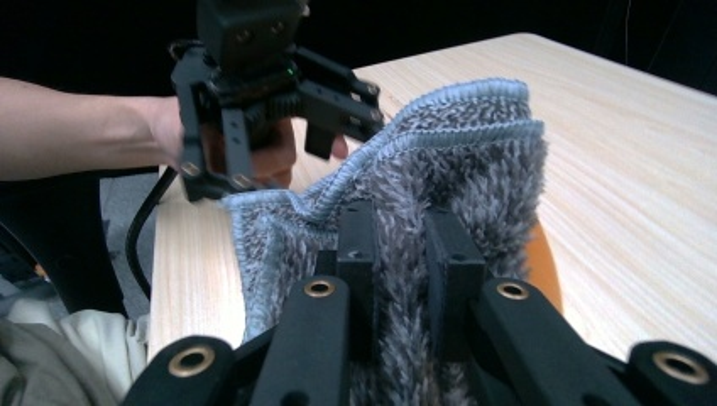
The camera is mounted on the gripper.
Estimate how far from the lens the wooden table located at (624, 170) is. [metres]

0.327 metres

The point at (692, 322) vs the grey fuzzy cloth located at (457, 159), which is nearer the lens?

The grey fuzzy cloth located at (457, 159)

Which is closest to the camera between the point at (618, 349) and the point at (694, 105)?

The point at (618, 349)

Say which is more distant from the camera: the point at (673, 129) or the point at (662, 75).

The point at (662, 75)

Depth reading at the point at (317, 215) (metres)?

0.106 metres

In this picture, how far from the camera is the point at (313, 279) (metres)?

0.071 metres

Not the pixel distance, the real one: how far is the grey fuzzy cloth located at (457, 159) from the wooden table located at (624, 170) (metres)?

0.317 metres

